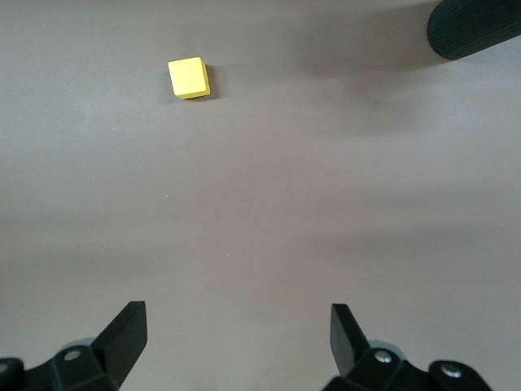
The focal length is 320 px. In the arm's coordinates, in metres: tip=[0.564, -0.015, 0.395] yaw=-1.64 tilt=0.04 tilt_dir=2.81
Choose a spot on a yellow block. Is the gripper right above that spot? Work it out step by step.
Yellow block: at (189, 75)
Where the gripper would land: (256, 194)
Gap right in the picture: about -0.097 m
Gap up in the picture: about 0.192 m
Picture right, in the arm's axes = (cos(yaw), sin(yaw)) = (cos(-1.64), sin(-1.64)) = (-0.069, -0.998)
Picture up, in the arm's axes = (-sin(yaw), cos(yaw)) = (0.998, -0.069)
Move = gap right * picture right + gap up * picture up = -0.097 * (-0.069, -0.998) + 0.192 * (0.998, -0.069) = (0.198, 0.084) m
Goal = tip + move = (0.564, -0.015) + (0.198, 0.084) = (0.762, 0.069) m
Distance to move = sqrt(0.198^2 + 0.084^2) = 0.215 m
Lined up (within 0.02 m)? 0.215 >= 0.02, so no
